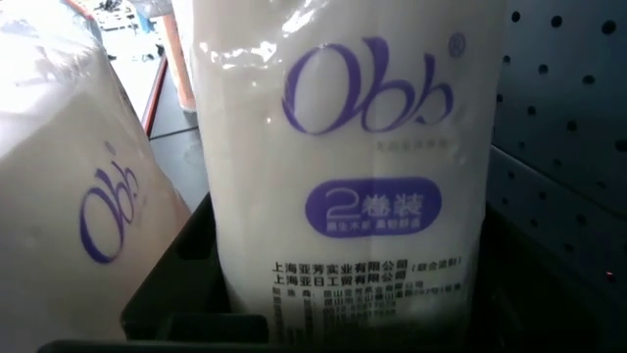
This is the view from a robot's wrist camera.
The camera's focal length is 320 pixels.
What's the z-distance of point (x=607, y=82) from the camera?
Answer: roughly 165 mm
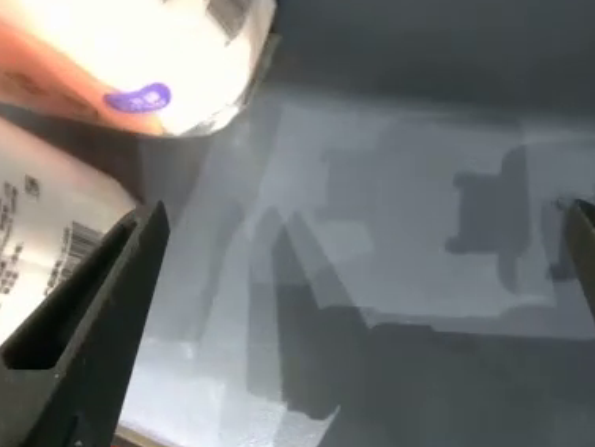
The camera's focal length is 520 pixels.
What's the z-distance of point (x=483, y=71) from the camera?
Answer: roughly 176 mm
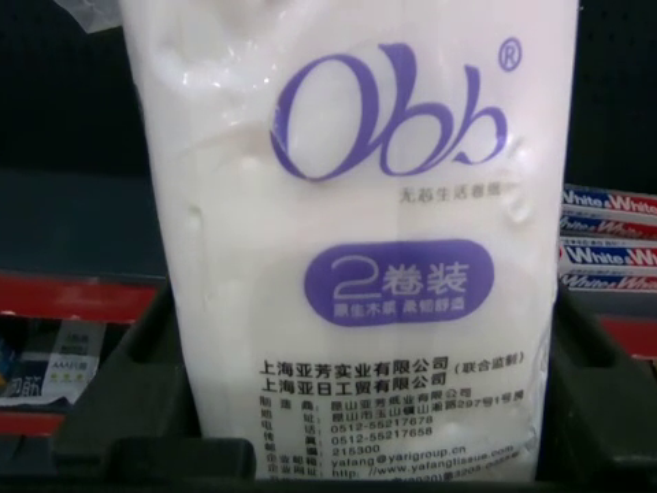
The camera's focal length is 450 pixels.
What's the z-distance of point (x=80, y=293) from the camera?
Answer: roughly 413 mm
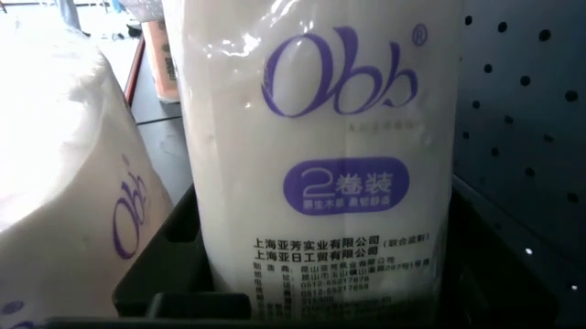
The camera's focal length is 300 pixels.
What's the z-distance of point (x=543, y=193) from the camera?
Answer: roughly 190 mm
